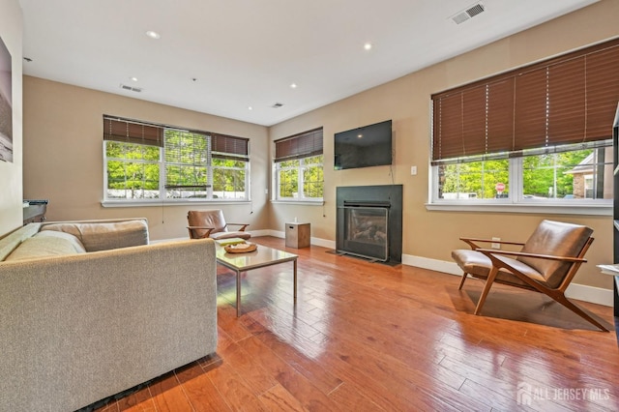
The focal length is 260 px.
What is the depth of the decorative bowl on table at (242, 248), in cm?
278.7
